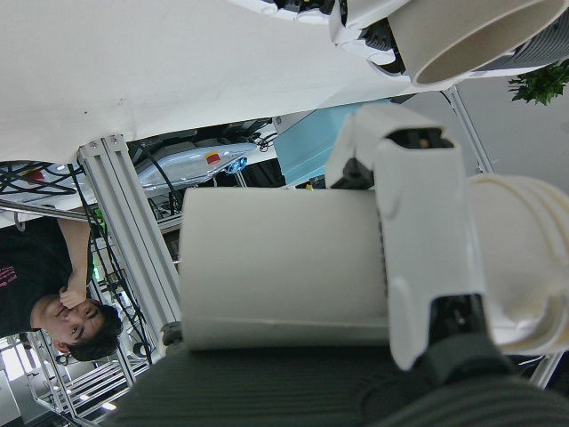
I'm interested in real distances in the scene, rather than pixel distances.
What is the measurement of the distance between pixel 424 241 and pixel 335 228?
30mm

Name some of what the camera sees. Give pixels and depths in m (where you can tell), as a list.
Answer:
- beige cup (470,40)
- white cup (275,277): 0.101 m

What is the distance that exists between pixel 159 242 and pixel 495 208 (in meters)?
0.546

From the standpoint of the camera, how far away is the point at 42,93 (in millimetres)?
433

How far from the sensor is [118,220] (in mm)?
584

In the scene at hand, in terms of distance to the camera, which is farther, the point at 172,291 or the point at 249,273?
the point at 172,291

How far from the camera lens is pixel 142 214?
60.0cm

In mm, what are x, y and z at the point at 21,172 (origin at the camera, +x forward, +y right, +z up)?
(696, -447, 75)

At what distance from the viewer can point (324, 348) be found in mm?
101

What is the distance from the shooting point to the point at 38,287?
4.540 ft

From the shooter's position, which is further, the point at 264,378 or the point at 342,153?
the point at 342,153

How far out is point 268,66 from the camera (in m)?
0.601

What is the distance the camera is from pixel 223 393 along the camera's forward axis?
8.7cm

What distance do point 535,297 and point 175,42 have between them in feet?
1.429

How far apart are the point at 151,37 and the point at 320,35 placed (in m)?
0.247

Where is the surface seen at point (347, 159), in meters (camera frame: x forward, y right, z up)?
(0.113, 0.017, 0.015)

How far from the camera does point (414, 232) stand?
0.271ft

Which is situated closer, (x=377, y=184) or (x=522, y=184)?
(x=377, y=184)
